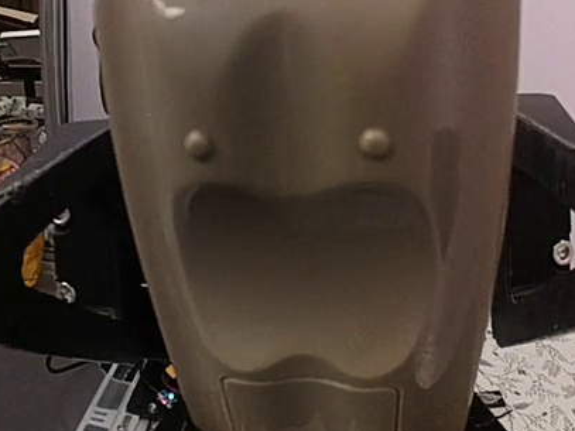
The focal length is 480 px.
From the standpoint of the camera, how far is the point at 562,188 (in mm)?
75

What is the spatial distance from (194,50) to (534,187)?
0.087 m

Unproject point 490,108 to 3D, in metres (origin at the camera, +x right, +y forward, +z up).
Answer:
(0.022, 0.047, 0.011)

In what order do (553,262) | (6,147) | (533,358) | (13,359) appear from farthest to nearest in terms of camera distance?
1. (6,147)
2. (533,358)
3. (13,359)
4. (553,262)

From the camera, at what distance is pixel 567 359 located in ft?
2.058

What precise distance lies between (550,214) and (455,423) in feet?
0.196

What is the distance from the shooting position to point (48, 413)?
0.512 meters

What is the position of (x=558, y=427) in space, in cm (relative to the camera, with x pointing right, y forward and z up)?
(33.9, 51.2, -28.3)

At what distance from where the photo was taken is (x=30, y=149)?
76.1 centimetres

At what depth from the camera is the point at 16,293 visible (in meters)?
0.074

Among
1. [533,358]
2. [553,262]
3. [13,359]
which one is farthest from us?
[533,358]

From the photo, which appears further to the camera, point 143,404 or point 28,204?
point 143,404

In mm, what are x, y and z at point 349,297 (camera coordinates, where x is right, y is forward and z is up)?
(7, 55, -10)

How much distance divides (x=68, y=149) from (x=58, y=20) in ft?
2.211

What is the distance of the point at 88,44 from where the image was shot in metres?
0.658

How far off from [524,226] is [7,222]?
0.351 feet

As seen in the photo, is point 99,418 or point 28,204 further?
point 99,418

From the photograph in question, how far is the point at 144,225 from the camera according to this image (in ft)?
0.193

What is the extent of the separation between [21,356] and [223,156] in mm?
687

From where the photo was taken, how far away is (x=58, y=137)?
102mm

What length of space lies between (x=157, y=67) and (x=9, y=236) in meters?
0.045

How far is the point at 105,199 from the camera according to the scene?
111 millimetres

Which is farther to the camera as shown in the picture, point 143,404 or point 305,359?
point 143,404
